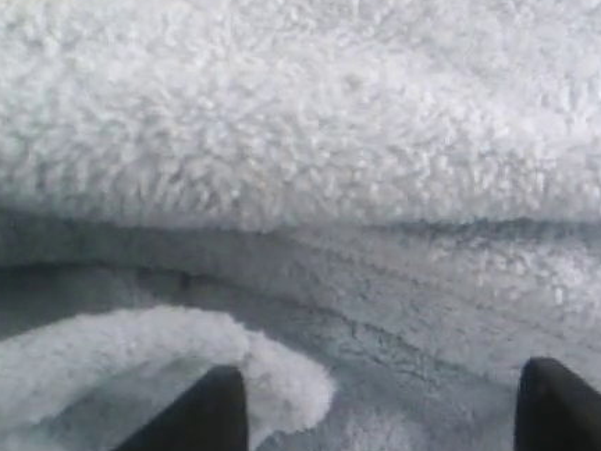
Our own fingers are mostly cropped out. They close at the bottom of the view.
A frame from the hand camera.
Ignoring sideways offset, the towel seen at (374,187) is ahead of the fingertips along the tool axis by 1.9 centimeters.
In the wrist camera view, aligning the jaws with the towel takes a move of 0.3 centimeters left and 4.1 centimeters up.
